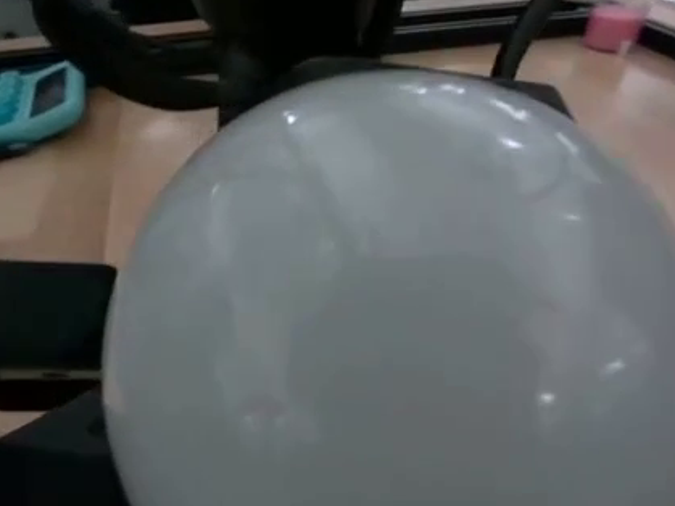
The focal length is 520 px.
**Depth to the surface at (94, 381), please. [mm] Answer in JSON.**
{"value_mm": 118}

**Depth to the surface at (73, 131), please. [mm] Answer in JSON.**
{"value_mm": 399}

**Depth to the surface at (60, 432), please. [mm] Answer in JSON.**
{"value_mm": 58}

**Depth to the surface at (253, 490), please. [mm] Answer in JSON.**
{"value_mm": 51}

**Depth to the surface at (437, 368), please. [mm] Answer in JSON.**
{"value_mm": 51}

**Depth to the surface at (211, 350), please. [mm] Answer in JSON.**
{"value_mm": 54}

